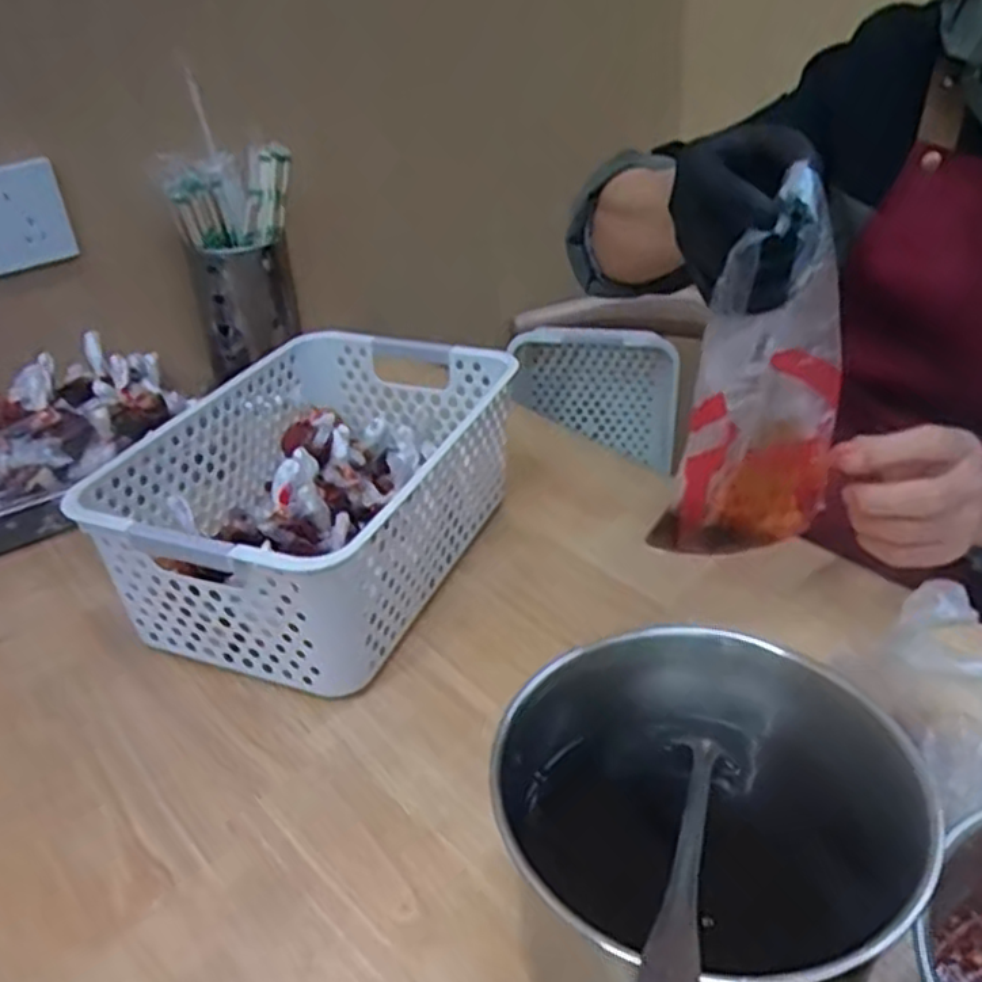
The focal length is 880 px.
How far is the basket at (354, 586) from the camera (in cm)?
64.1
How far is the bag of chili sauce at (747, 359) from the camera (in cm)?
49.3
